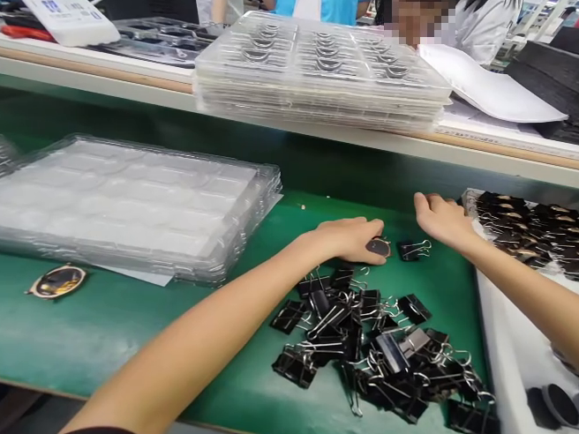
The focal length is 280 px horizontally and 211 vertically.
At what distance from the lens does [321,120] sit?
25.7 centimetres

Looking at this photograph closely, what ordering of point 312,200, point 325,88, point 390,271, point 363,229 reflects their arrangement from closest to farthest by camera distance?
1. point 325,88
2. point 363,229
3. point 390,271
4. point 312,200

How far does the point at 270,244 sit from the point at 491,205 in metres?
0.401

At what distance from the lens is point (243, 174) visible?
490 mm

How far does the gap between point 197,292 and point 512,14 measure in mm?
1359

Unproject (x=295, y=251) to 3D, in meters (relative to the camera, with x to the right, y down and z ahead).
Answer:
(0.009, 0.050, 0.331)

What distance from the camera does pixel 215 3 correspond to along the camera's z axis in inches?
43.14

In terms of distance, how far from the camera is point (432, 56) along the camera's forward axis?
348 mm

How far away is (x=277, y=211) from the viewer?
0.500 metres

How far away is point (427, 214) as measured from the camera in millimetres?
385

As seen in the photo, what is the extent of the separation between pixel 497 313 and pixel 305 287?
0.243 m

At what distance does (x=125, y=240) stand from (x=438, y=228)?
40.0cm

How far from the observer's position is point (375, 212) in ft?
1.667

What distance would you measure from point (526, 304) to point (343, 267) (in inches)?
8.49

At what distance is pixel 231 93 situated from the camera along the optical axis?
0.773 feet

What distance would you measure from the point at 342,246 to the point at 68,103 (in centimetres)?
89.5

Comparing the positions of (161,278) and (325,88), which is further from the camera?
(161,278)

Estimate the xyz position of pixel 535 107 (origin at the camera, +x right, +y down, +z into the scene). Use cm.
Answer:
(33.8, -19.7, 30.8)

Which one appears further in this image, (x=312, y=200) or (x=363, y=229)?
(x=312, y=200)

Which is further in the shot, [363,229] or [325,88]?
[363,229]

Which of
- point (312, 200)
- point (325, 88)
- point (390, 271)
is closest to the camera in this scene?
point (325, 88)

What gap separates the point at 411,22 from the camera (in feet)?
2.335

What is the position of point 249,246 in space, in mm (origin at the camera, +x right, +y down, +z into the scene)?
(-54, 55, 431)
